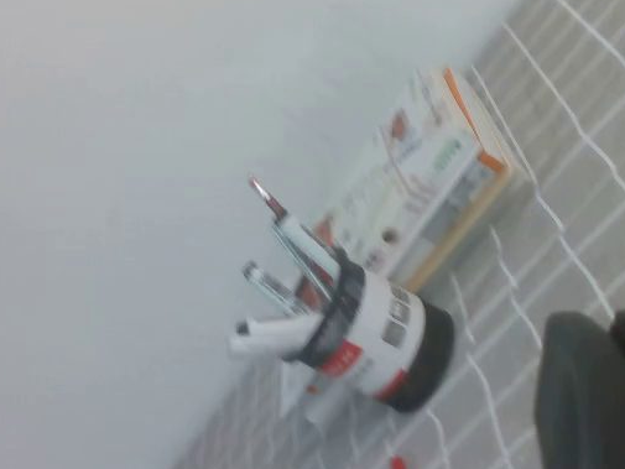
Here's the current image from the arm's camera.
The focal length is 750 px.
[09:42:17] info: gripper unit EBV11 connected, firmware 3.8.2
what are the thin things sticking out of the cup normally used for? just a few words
writing or drawing

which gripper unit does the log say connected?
the log says gripper unit EBV11 connected.

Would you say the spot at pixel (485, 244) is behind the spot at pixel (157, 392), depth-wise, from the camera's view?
no

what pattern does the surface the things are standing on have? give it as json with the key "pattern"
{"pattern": "light wavy lines on grey"}

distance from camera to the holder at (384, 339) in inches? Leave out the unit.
19.5

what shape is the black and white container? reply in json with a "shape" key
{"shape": "cylinder"}

